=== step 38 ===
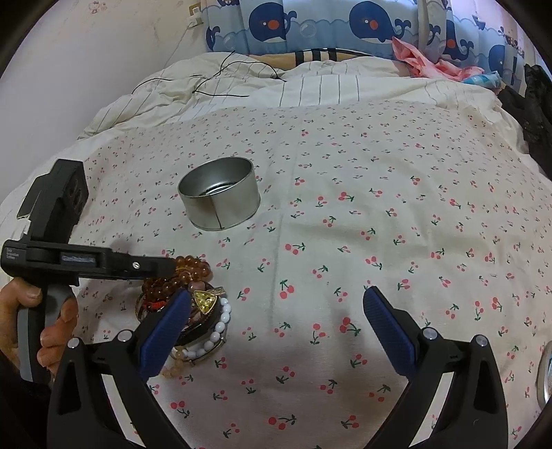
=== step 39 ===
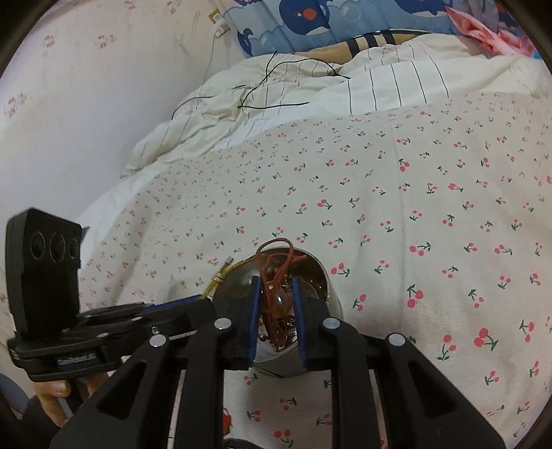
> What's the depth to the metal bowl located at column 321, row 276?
5.7 inches
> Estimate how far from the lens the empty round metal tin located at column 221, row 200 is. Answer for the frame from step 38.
8.7 inches
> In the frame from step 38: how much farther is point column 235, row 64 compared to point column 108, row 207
15.4 inches
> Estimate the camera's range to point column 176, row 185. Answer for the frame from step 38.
12.7 inches
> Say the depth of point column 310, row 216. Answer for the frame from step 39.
9.4 inches
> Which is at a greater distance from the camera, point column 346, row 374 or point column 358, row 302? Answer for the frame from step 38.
point column 358, row 302
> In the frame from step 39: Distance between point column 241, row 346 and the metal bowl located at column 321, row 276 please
3.5 inches
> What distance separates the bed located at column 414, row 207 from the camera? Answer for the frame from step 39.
6.6 inches
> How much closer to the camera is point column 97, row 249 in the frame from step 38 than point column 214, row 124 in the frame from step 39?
21.3 inches
